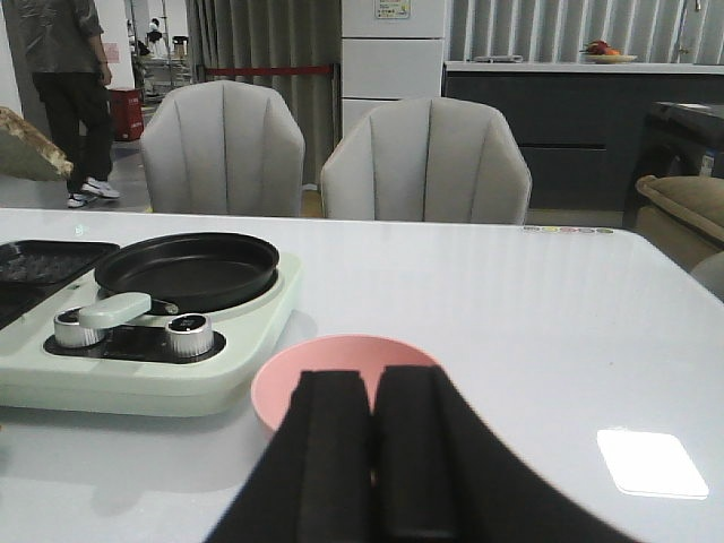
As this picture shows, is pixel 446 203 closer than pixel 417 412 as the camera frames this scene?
No

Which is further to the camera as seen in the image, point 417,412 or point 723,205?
point 723,205

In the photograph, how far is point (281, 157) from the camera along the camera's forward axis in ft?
5.672

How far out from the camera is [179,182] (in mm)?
1734

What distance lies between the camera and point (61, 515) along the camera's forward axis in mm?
342

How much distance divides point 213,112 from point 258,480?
182.3cm

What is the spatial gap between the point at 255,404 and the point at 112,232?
0.605 meters

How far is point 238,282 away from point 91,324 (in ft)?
0.576

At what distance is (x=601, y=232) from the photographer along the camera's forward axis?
0.864m

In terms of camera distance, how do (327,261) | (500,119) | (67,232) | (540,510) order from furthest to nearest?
1. (500,119)
2. (67,232)
3. (327,261)
4. (540,510)

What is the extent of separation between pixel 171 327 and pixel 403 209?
1.007m

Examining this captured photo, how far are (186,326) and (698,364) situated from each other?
450 millimetres

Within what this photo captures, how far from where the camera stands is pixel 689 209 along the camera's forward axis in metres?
1.394

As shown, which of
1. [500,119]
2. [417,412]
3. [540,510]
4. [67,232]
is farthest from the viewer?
[500,119]

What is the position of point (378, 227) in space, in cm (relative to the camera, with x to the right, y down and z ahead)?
(3.1, -4.8, 88.2)

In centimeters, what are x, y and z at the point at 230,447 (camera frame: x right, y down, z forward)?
(-9.2, 13.5, 40.0)

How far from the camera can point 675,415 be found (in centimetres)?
44.1

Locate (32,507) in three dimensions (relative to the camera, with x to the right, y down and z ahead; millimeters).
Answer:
(-202, 154, 347)

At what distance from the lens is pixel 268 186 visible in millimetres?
1779

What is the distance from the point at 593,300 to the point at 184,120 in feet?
4.723

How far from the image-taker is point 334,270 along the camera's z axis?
71.4 centimetres

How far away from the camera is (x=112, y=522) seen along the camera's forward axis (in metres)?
0.338

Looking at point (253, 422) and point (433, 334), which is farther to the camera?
point (433, 334)
